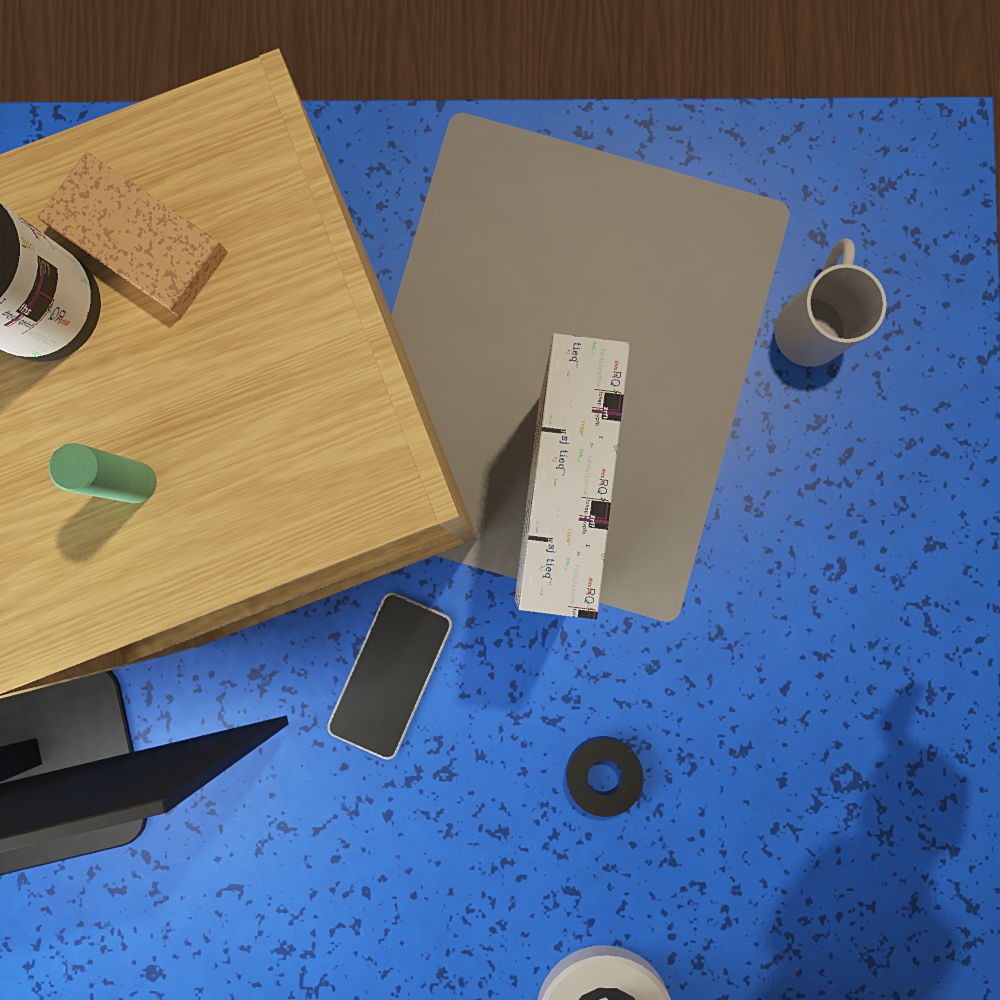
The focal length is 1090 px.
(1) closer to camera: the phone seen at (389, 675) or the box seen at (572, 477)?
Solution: box
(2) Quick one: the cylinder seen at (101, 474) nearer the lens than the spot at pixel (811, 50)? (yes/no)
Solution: Yes
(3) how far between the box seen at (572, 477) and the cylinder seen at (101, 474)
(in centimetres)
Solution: 34.0
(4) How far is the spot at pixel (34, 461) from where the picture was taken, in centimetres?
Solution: 58.7
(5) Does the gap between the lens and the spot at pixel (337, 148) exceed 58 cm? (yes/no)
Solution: Yes
